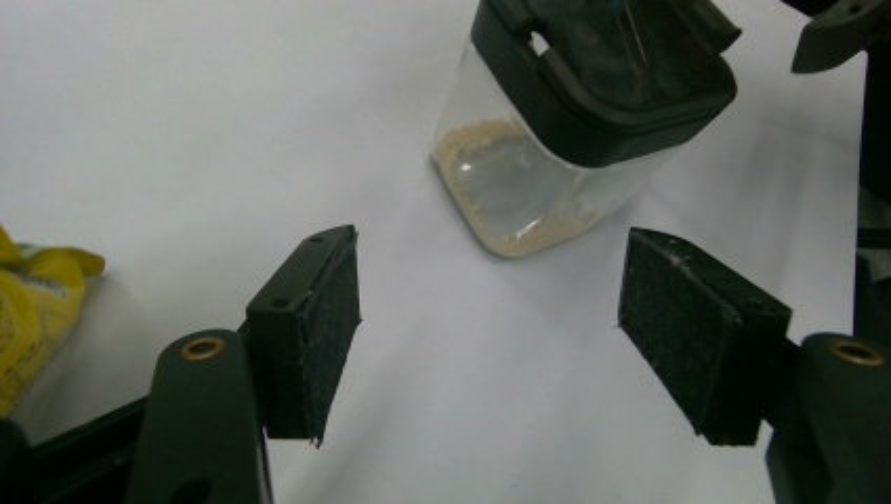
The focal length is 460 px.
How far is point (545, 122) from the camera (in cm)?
13.8
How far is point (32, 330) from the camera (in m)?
0.106
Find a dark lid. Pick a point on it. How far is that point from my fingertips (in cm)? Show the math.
Where the fingertips would meet: at (486, 260), depth ≈ 11.2 cm
Dark lid: at (627, 87), depth ≈ 13.4 cm
Ahead = object depth - fingertip depth = 13.4 - 11.2 = 2.2 cm
Right of the fingertips ≈ 4.4 cm
Down from the fingertips ≈ -5.1 cm
Total distance = √(ahead² + right² + down²) = √(2.2² + 4.4² + (-5.1)²) = 7.1 cm
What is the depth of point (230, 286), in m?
0.164
